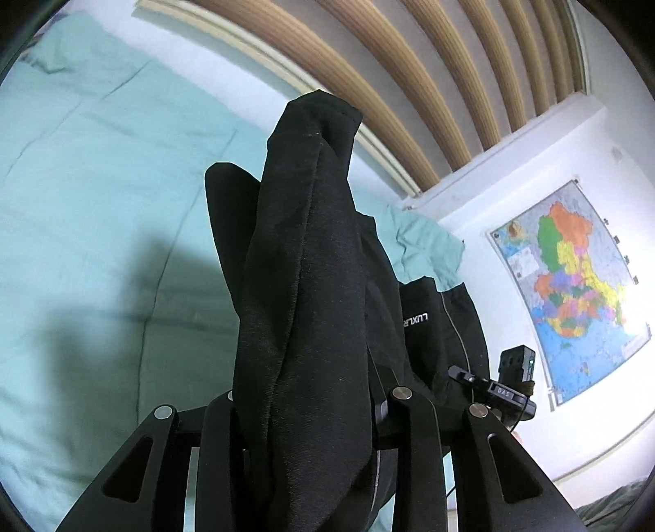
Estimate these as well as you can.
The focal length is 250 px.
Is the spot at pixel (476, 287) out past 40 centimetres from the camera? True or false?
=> true
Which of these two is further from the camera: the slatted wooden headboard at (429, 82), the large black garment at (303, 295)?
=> the slatted wooden headboard
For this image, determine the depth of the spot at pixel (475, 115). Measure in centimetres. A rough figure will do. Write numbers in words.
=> sixty-nine centimetres
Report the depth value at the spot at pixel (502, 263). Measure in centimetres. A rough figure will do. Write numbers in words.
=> ninety centimetres
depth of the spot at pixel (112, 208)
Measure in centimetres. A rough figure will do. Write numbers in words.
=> twenty-seven centimetres
